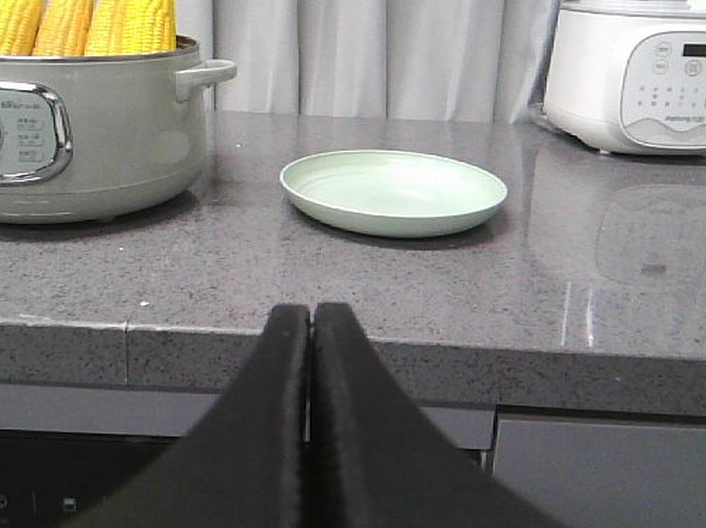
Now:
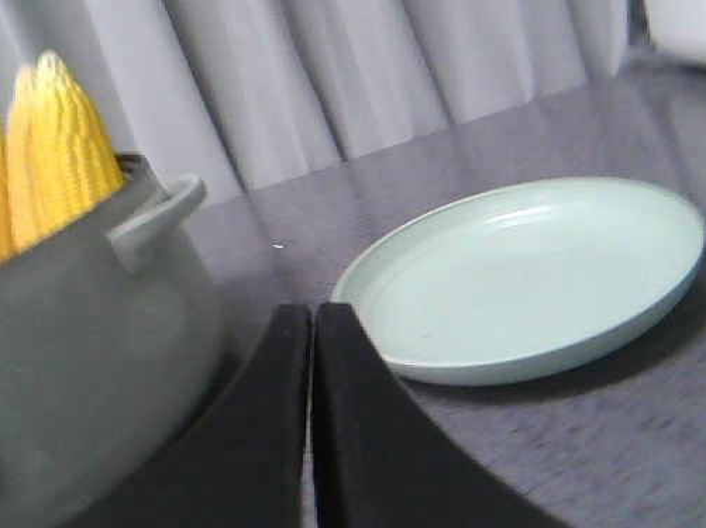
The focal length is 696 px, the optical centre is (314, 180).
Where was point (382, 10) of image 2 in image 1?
[370, 13]
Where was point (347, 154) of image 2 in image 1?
[303, 109]
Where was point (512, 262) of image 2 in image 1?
[394, 191]
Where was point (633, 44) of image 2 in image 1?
[531, 104]
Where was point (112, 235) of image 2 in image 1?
[177, 72]
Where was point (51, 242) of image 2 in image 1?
[139, 60]
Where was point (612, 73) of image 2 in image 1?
[509, 121]
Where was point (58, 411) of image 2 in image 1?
[111, 157]
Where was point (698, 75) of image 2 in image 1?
[560, 142]
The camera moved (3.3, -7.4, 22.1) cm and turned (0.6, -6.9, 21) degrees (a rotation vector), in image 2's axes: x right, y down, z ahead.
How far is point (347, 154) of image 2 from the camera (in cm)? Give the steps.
In image 1: (303, 109)
Lens distortion: small
With the camera's turn undone = (303, 109) rotated by (-0.6, 6.9, -21) degrees = (362, 109)
Disparity in y = 109 - 154 = -45 px
Pixels from centre = 109 - 180 = -71 px
Depth = (focal length * move down - pixels from centre * move ahead) / disparity = (696 * (-7.4) - (-71) * 22.1) / (-45) = (-5150.4 - (-1569.1)) / (-45) = -3581.3 / (-45) = 79.6 cm
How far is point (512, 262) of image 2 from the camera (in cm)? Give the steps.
In image 1: (394, 191)
Lens distortion: small
With the camera's turn undone = (394, 191) rotated by (-0.6, 6.9, -21) degrees = (479, 153)
Disparity in y = 153 - 262 = -109 px
Pixels from centre = 153 - 180 = -27 px
Depth = (focal length * move down - pixels from centre * move ahead) / disparity = (696 * (-7.4) - (-27) * 22.1) / (-109) = (-5150.4 - (-596.7)) / (-109) = -4553.7 / (-109) = 41.8 cm
